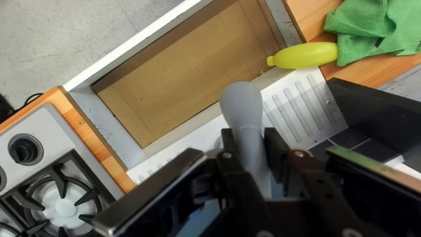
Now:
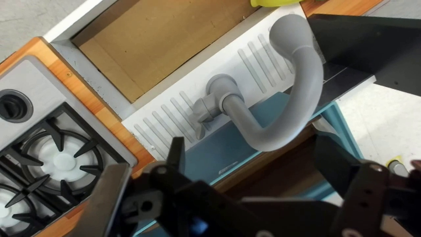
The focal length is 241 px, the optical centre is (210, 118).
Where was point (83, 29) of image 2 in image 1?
[103, 76]
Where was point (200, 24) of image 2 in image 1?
[216, 77]
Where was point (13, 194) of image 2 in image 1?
[13, 235]
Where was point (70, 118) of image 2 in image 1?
[75, 165]
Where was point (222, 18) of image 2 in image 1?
[239, 71]
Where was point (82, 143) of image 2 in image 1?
[84, 191]
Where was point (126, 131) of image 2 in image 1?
[130, 181]
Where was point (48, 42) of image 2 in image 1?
[67, 91]
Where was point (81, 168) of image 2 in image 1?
[79, 216]
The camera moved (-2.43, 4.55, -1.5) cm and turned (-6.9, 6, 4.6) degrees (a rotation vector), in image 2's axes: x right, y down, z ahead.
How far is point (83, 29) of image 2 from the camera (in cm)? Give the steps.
In image 1: (103, 76)
Lens distortion: small
Corrected for the turn = (103, 76) rotated by (6.9, -6, -4.6) degrees = (63, 53)
Parallax in y = 53 - 29 = 24 px
Pixels from centre = 53 - 118 = -65 px
Depth = (focal length · move down - pixels from centre · move ahead) / parallax = (241 · 4.55 - (-65) · (-1.5)) / 24 = (1096.55 - 97.5) / 24 = 999.05 / 24 = 41.6 cm
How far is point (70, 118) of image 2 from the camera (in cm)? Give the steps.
In image 1: (75, 165)
Lens distortion: small
Corrected for the turn = (75, 165) rotated by (6.9, -6, -4.6) degrees = (46, 150)
Parallax in y = 150 - 118 = 32 px
Pixels from centre = 150 - 118 = 32 px
Depth = (focal length · move down - pixels from centre · move ahead) / parallax = (241 · 4.55 - 32 · (-1.5)) / 32 = (1096.55 - (-48)) / 32 = 1144.55 / 32 = 35.8 cm
